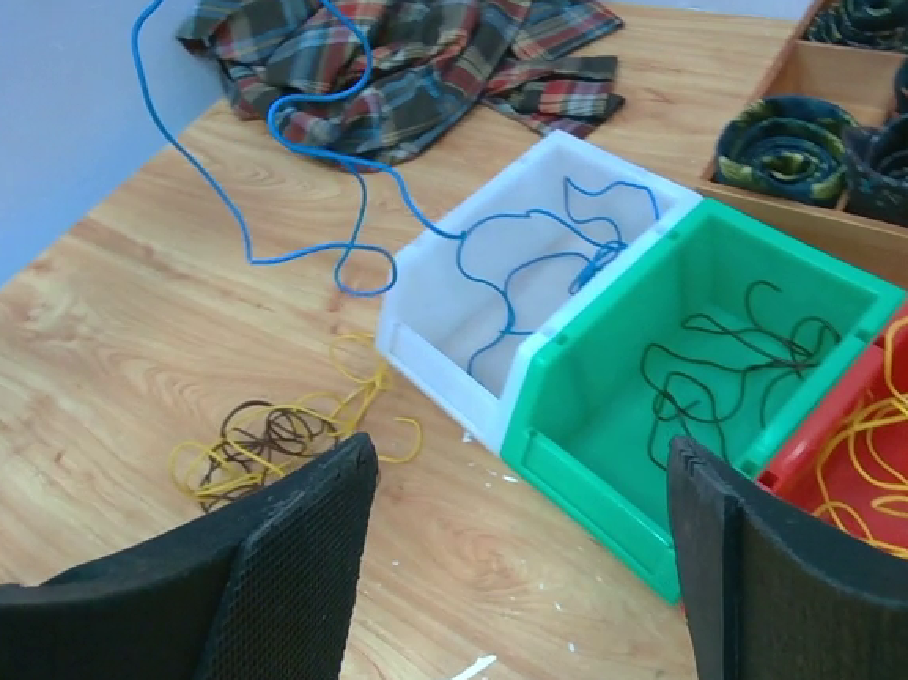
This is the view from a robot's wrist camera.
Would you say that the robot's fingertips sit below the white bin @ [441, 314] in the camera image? Yes
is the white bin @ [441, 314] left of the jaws Yes
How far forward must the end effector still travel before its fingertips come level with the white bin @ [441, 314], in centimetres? 23.0 cm
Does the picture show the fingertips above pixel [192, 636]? Yes
